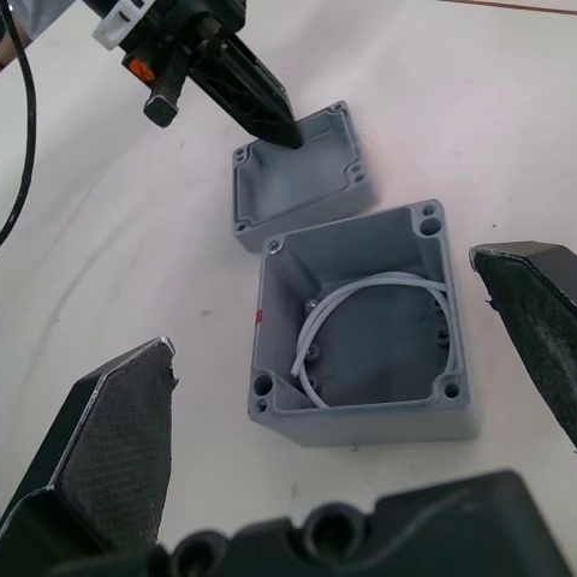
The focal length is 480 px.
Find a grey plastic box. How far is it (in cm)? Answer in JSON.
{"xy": [384, 345], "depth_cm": 18.6}
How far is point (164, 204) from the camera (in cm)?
28.8
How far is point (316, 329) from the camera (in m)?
0.189
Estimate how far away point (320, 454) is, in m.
0.177
